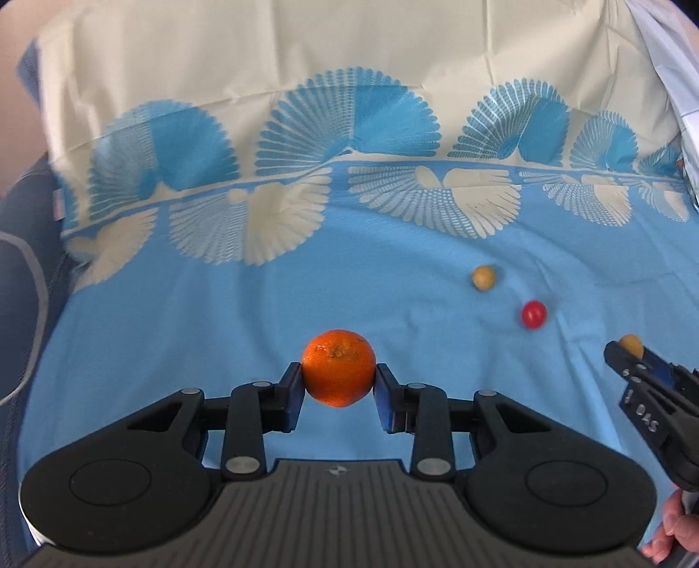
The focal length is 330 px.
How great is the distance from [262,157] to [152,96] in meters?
0.20

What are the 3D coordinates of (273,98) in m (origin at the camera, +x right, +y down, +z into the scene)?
(-0.095, -0.271, 0.391)

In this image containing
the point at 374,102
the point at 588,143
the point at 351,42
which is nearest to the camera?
the point at 351,42

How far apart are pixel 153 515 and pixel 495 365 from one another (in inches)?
12.16

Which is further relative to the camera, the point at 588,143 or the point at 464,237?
the point at 588,143

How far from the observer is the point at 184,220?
44.0 centimetres

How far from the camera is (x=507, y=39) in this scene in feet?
1.14

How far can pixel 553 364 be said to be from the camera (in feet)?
0.92

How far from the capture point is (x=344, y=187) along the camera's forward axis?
43.3cm

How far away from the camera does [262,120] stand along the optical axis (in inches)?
16.03

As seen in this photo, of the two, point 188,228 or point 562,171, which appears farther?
point 562,171

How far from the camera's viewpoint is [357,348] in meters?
0.12

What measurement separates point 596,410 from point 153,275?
551 millimetres

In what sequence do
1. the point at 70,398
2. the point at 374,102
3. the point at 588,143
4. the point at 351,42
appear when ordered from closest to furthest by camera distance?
the point at 70,398 < the point at 351,42 < the point at 374,102 < the point at 588,143

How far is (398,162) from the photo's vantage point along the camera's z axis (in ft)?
1.42

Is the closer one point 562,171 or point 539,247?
point 539,247

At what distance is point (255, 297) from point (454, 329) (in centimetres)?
21.5

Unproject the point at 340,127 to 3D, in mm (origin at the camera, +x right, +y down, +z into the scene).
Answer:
(-1, -240, 430)

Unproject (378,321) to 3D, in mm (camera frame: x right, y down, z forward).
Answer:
(38, 29, 328)

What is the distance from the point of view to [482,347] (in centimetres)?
30.0

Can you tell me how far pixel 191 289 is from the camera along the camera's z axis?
0.36m

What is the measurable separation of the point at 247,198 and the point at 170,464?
0.43 m

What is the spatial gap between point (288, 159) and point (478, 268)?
308mm
